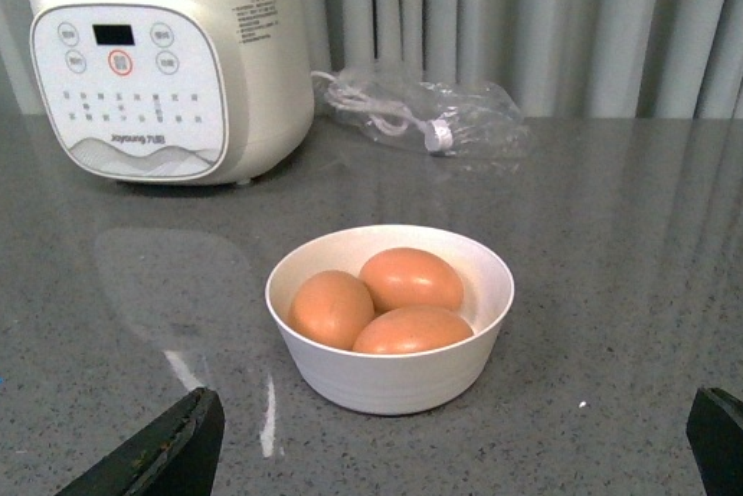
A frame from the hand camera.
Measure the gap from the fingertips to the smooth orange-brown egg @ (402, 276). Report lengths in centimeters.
20.0 centimeters away.
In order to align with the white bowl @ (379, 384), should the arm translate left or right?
Should be left.
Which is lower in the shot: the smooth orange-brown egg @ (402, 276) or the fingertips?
The fingertips are lower in the shot.
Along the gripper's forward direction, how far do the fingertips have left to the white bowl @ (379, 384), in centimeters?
That'd be 11.1 centimeters.
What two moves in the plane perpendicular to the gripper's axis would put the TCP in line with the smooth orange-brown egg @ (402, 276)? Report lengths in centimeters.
The gripper should go 0.7 centimeters to the left and 8.0 centimeters down.
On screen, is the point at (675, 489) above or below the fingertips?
The point at (675, 489) appears below the fingertips in the picture.
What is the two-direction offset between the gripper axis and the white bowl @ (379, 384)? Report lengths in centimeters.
The in-plane displacement from the gripper axis to the white bowl @ (379, 384) amounts to 1.7 centimeters to the left and 9.1 centimeters down.
